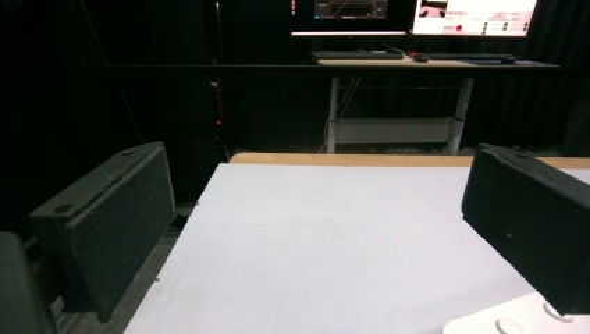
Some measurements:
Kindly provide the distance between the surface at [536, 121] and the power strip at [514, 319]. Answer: 2.96m
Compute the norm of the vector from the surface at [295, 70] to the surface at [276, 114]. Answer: 1.01m
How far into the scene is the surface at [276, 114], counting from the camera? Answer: 2.14m
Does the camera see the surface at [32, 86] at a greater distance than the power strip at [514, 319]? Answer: Yes
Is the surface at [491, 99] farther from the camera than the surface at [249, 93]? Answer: Yes
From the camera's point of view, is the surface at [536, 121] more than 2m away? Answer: Yes
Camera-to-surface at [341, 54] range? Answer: 1.53m
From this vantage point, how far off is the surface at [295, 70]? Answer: 1.13m
